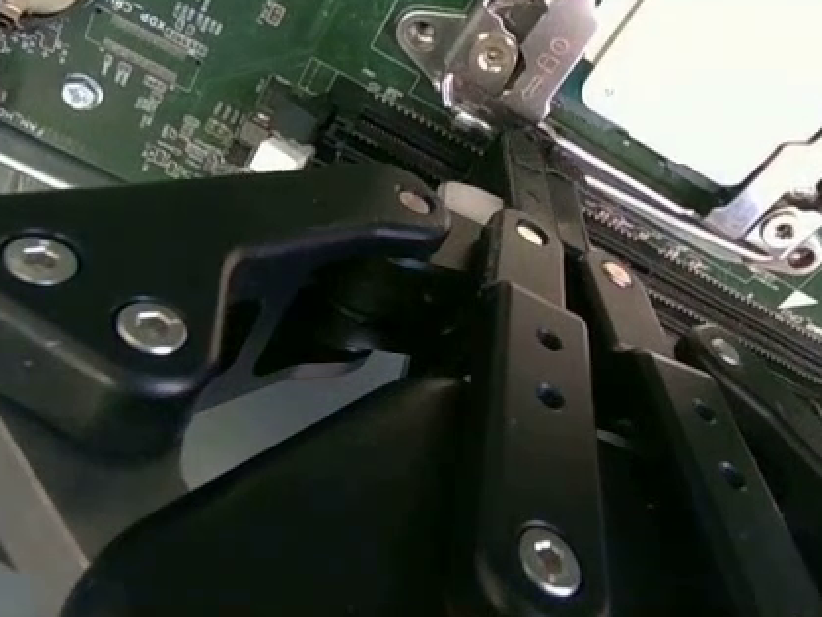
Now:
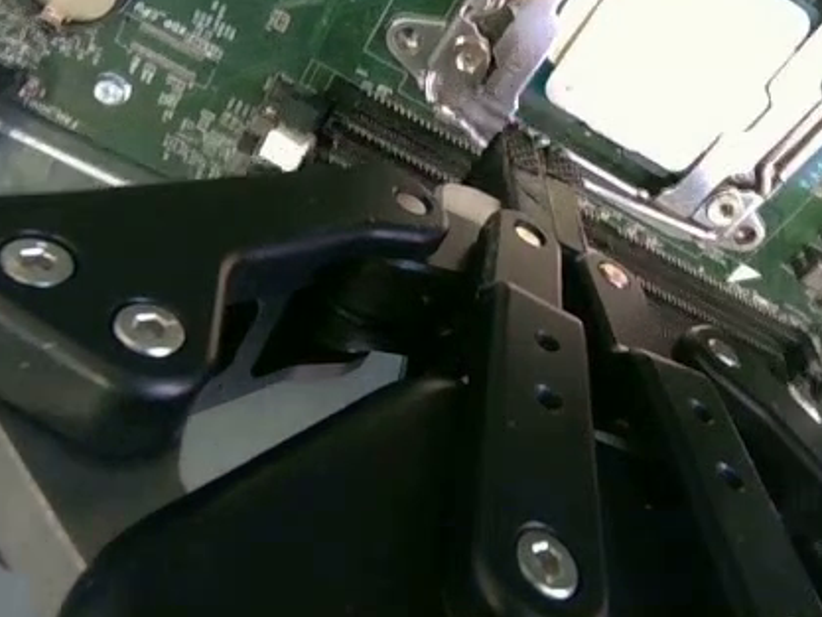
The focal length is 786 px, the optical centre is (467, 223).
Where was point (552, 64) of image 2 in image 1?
[590, 63]
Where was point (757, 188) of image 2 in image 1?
[820, 205]
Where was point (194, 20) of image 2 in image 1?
[174, 13]
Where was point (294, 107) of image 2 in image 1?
[291, 113]
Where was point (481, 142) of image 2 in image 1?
hidden
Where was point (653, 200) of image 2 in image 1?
[701, 219]
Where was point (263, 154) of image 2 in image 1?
[254, 166]
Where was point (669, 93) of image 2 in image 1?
[724, 97]
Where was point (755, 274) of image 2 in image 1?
[811, 301]
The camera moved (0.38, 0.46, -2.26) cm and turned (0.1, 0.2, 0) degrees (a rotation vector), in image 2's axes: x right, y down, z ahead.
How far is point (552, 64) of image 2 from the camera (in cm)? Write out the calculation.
In image 1: (590, 63)
Lens distortion: small
Without the rotation = (590, 63) rotated by (-0.1, -0.2, 0) degrees = (587, 65)
Shift in x = 587 − 552 = 35 px
Pixels from centre = 587 − 467 = 120 px
Depth = (focal length × move right − pixels from centre × move ahead) ÷ shift = (786 × 0.38 − 120 × (-2.26)) ÷ 35 = (298.68 − (-271.2)) ÷ 35 = 569.88 ÷ 35 = 16.3 cm
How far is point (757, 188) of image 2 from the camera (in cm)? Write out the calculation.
In image 1: (820, 205)
Lens distortion: small
Without the rotation = (820, 205) rotated by (-0.1, -0.2, 0) degrees = (817, 206)
Shift in x = 817 − 757 = 60 px
Pixels from centre = 817 − 467 = 350 px
Depth = (focal length × move right − pixels from centre × move ahead) ÷ shift = (786 × 0.38 − 350 × (-2.26)) ÷ 60 = (298.68 − (-791)) ÷ 60 = 1089.68 ÷ 60 = 18.2 cm
